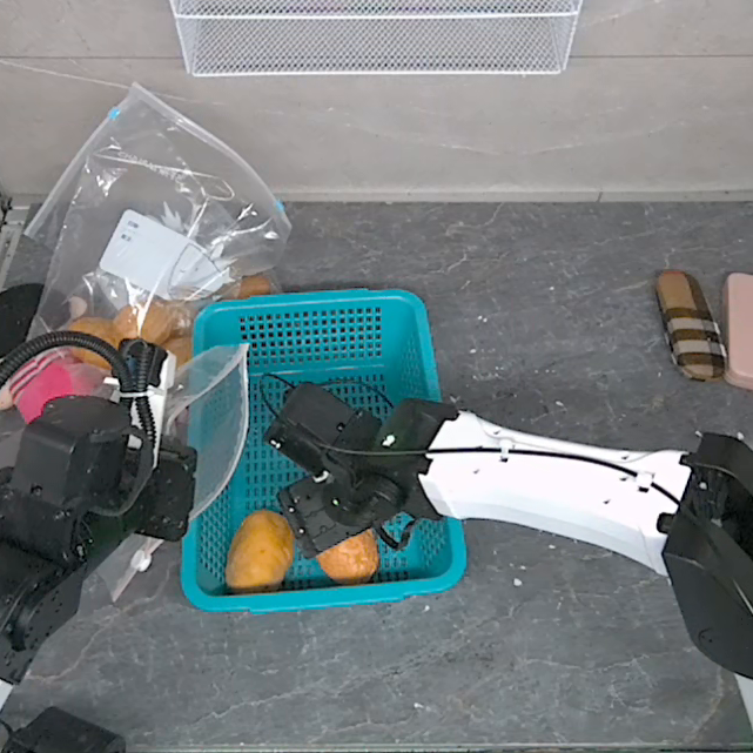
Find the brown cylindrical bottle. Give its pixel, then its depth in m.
(696, 337), 1.048 m
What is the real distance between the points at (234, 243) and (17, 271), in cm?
35.3
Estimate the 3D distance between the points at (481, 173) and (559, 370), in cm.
33.4
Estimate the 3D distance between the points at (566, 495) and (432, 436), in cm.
11.4
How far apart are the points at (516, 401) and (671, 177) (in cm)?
45.6
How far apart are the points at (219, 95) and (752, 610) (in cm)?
88.1
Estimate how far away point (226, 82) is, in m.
1.12
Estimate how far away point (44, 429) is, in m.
0.52
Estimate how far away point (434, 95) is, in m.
1.14
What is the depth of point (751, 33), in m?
1.06
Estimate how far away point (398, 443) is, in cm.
62.9
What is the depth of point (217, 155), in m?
1.02
